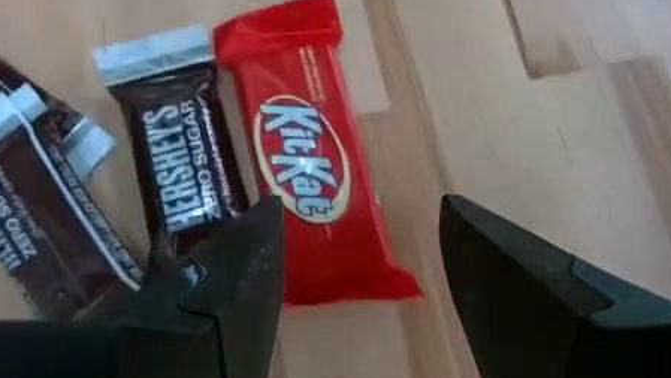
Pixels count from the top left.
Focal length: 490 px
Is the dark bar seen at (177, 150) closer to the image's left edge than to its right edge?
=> Yes.
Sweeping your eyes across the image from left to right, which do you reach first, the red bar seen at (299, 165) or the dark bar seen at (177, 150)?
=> The dark bar.
